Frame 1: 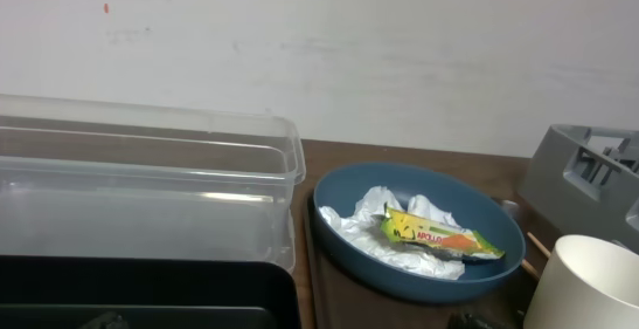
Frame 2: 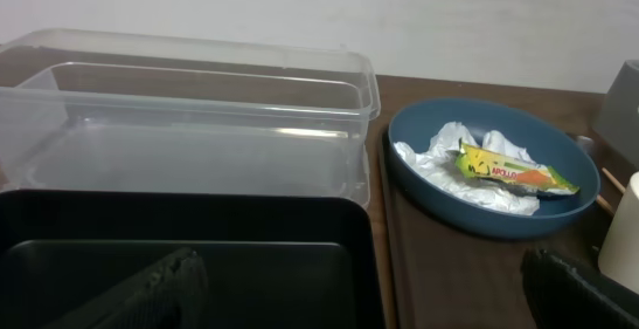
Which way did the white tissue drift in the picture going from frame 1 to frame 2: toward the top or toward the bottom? toward the top
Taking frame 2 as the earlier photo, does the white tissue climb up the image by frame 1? no
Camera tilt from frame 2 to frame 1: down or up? up
